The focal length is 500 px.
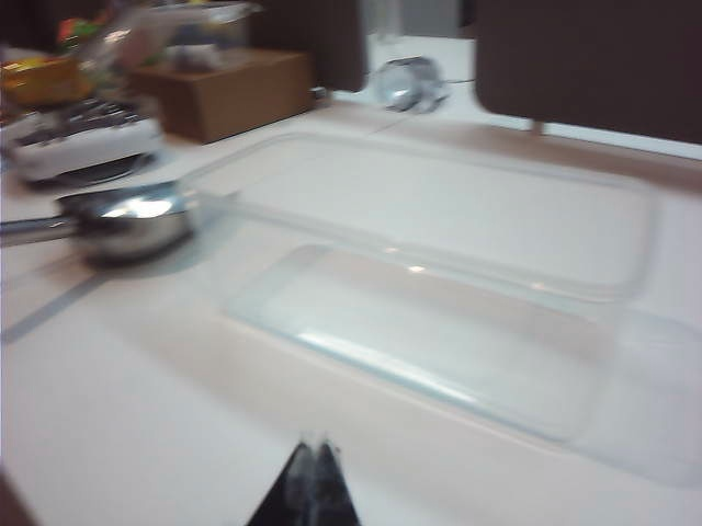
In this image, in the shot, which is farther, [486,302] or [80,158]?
[80,158]

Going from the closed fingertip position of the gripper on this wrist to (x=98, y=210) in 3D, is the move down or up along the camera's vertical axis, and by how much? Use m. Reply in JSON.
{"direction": "up", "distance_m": 0.079}

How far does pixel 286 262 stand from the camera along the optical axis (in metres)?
0.438

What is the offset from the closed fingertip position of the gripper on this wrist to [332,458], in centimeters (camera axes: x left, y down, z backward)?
(0.4, 6.8, -17.0)

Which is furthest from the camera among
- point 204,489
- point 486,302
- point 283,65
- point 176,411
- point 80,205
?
point 283,65

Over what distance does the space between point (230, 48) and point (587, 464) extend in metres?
0.709

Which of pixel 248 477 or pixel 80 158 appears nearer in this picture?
pixel 248 477

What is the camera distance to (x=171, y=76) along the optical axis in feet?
2.335

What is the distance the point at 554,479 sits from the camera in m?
0.249

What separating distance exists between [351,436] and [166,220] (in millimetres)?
265

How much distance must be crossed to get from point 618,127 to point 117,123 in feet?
2.018

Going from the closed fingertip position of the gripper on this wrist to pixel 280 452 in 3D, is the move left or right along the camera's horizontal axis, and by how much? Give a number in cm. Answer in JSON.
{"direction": "left", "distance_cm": 3.3}

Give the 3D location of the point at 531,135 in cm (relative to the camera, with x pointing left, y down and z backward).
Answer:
(-24.2, -17.5, -69.5)

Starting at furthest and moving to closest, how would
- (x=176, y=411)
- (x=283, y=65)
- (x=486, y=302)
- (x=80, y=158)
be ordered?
(x=283, y=65), (x=80, y=158), (x=486, y=302), (x=176, y=411)

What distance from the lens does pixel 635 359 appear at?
316mm

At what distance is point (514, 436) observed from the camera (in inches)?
10.68

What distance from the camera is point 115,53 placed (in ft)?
2.494

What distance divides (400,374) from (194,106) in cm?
54.4

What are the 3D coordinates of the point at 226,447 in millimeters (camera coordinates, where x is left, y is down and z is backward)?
(72, 102, -274)

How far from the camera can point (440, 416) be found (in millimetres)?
285

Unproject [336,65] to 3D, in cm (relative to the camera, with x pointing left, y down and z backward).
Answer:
(3.5, -32.9, -83.8)

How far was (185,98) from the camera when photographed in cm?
70.4

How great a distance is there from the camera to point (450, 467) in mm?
257

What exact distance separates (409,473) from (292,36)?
2.533 ft

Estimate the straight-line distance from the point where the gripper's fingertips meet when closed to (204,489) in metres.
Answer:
0.189

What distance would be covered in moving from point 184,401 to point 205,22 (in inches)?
22.91

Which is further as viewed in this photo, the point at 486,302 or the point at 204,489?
the point at 486,302
